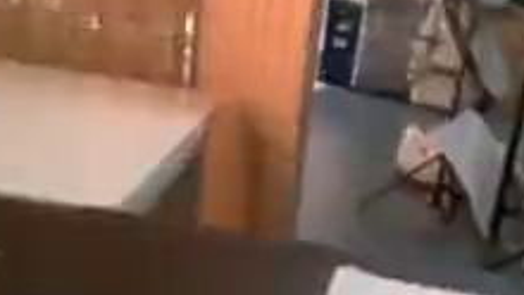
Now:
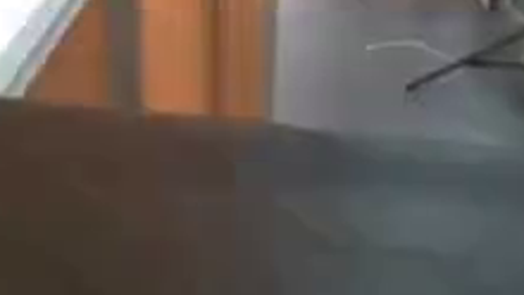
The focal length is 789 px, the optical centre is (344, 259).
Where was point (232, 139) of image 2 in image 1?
[265, 242]
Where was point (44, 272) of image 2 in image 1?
[165, 284]
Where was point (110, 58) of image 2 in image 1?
hidden
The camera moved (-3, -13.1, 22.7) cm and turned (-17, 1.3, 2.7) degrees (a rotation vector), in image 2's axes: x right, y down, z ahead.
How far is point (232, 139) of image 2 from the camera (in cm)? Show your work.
Same point in image 1: (265, 242)
Lens distortion: small
Without the rotation = (265, 242) rotated by (17, -1.3, -2.7) degrees = (236, 3)
Disparity in y = 3 - 139 = -136 px
Pixels from centre = 3 - 259 = -256 px
Depth = (focal length * move down - pixels from centre * move ahead) / disparity = (789 * (-13.1) - (-256) * 22.7) / (-136) = (-10335.9 - (-5811.2)) / (-136) = -4524.7 / (-136) = 33.3 cm
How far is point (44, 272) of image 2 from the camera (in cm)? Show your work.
Same point in image 1: (165, 284)
Lens distortion: small
Without the rotation = (165, 284) rotated by (17, -1.3, -2.7) degrees = (135, 54)
Disparity in y = 54 - 272 = -218 px
Pixels from centre = 54 - 259 = -205 px
Depth = (focal length * move down - pixels from centre * move ahead) / disparity = (789 * (-13.1) - (-205) * 22.7) / (-218) = (-10335.9 - (-4653.5)) / (-218) = -5682.4 / (-218) = 26.1 cm
